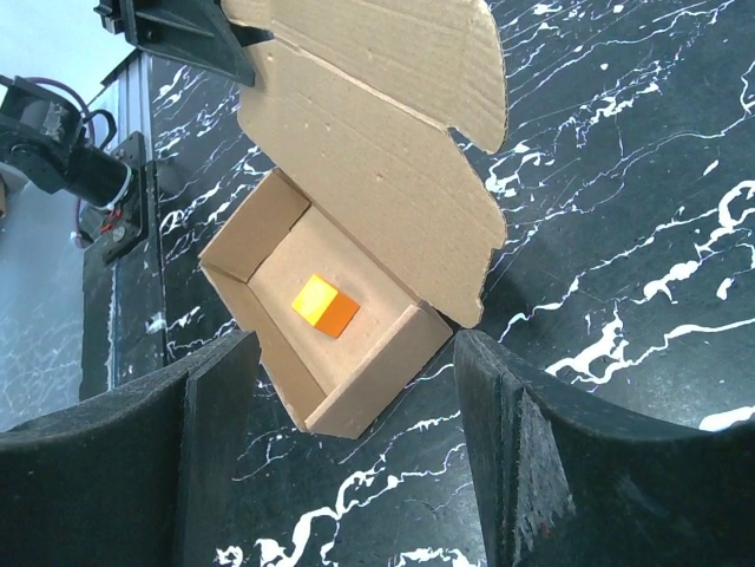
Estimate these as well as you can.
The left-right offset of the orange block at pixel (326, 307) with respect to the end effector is 0.024 meters to the left.
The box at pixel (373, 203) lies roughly 0.119 meters from the fingertips.
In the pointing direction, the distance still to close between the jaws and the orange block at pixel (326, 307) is 0.101 meters.
